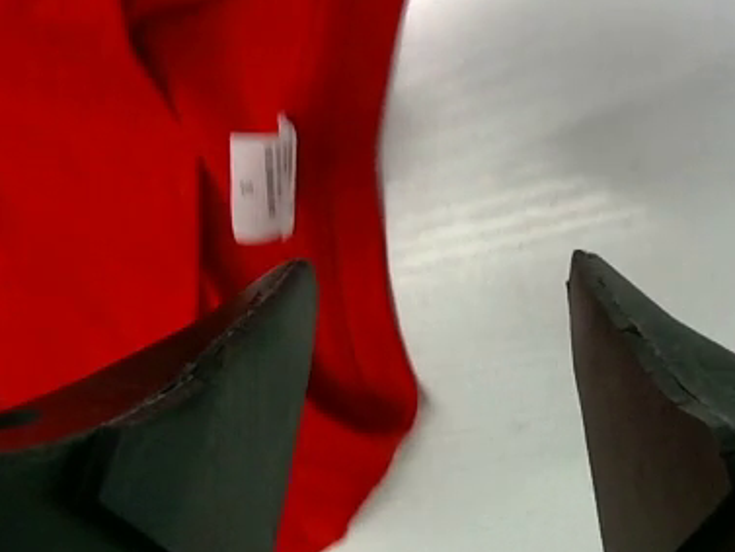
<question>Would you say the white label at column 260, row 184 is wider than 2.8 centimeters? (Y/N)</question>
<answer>N</answer>
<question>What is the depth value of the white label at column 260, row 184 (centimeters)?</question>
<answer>20.3 centimeters</answer>
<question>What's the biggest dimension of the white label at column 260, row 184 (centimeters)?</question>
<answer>3.0 centimeters</answer>
